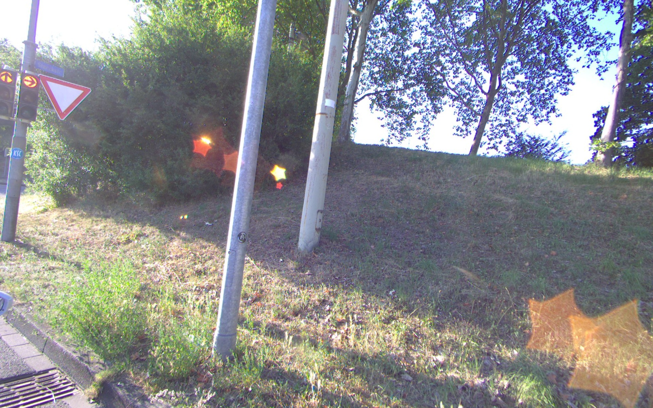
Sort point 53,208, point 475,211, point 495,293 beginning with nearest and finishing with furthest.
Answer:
point 495,293 → point 475,211 → point 53,208

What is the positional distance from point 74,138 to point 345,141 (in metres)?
9.06

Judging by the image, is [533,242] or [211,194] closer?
[533,242]

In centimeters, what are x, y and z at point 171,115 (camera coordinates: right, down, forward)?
(-391, -235, 841)

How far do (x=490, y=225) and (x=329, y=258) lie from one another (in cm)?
363

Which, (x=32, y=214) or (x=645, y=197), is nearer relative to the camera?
(x=645, y=197)

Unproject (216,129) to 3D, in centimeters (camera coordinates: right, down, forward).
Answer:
(-298, -214, 896)

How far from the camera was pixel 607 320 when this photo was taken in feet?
12.1

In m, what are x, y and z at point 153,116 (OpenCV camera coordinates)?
(-4.32, -2.30, 8.33)

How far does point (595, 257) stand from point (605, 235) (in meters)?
1.24

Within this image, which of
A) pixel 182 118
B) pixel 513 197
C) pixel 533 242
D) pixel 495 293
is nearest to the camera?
pixel 495 293

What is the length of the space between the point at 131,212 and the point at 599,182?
12.0m

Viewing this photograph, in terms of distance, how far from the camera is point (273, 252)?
18.9ft

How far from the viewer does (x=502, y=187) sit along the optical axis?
29.1 ft

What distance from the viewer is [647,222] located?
6.66m

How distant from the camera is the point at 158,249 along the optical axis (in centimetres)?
628

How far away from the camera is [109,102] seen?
28.4ft

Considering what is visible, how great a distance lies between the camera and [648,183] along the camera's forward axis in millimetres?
8233

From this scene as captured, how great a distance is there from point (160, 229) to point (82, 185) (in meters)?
5.10

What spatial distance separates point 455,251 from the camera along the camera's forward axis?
579 centimetres

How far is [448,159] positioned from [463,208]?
416 centimetres

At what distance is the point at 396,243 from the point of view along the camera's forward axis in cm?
611

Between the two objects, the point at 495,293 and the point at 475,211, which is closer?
the point at 495,293
